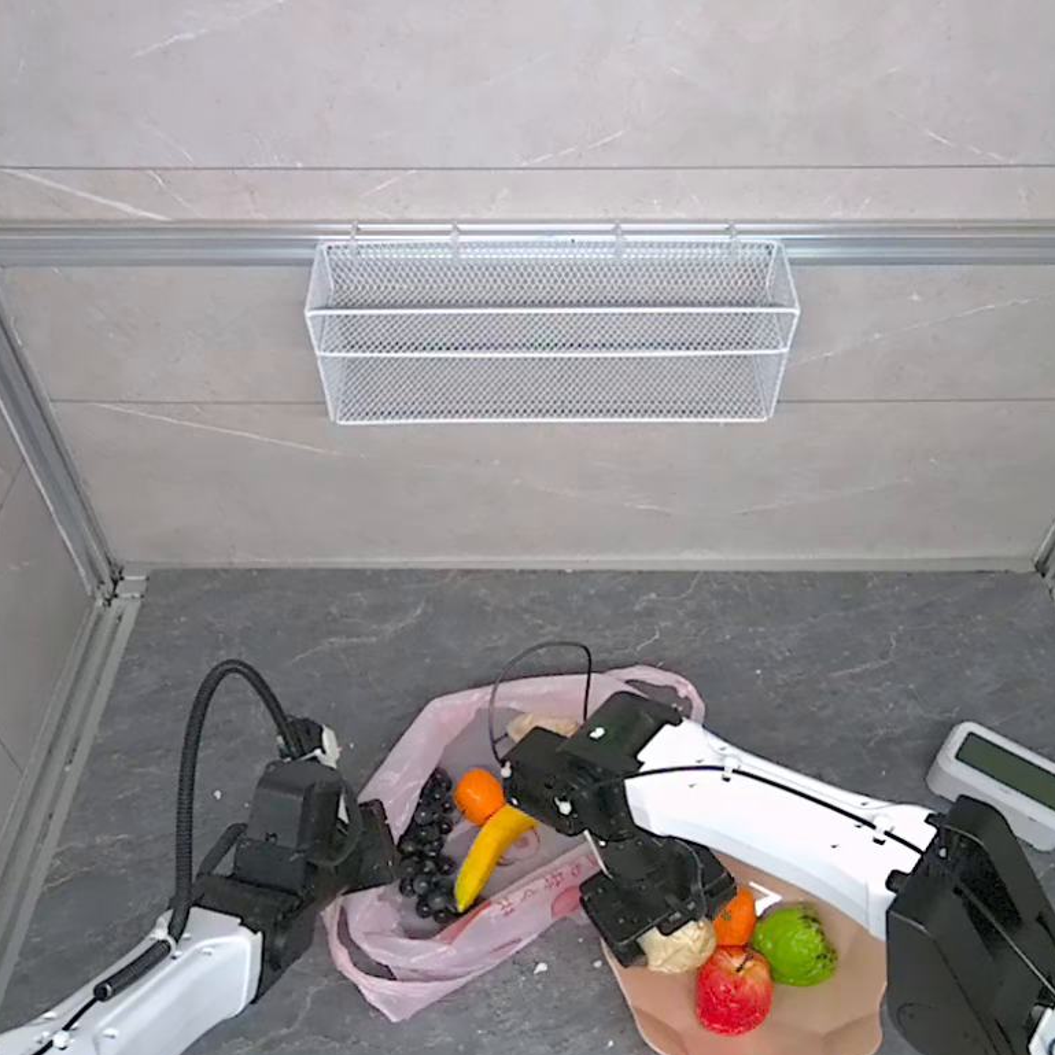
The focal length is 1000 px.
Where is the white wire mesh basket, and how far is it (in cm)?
(397, 340), 90.1 cm
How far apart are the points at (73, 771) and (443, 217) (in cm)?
68.4
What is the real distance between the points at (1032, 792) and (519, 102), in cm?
79.5
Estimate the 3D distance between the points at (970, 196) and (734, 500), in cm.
40.3
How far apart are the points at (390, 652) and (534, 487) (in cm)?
25.8
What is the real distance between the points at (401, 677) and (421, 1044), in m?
0.413
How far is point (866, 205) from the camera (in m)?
0.927
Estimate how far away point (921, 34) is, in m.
0.813
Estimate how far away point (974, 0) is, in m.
0.799
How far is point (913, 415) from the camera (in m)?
1.103
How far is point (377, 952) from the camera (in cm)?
83.1
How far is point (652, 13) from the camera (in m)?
0.799
